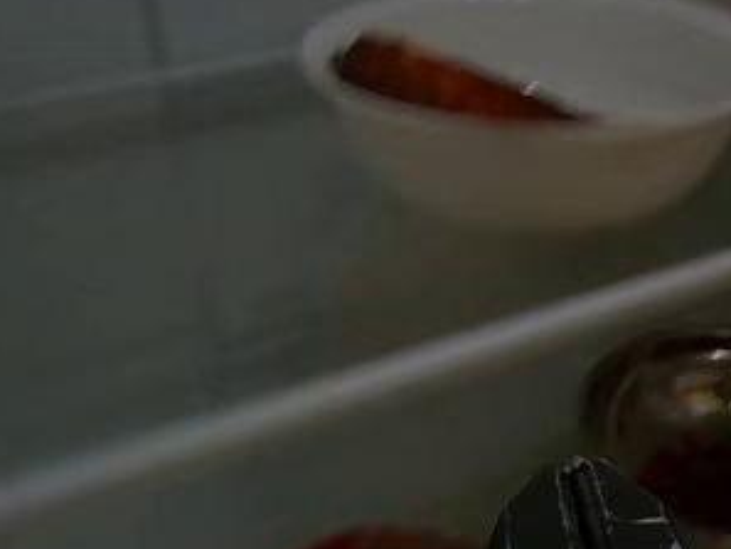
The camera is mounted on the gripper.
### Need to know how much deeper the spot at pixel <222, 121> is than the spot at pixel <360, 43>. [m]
0.132 m more distance.

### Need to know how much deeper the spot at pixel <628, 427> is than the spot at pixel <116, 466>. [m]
0.225 m more distance.

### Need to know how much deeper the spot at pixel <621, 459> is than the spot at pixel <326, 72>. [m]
0.144 m more distance.

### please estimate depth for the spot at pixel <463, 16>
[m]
It's about 0.357 m away.

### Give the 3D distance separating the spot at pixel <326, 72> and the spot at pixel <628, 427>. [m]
Roughly 0.238 m.

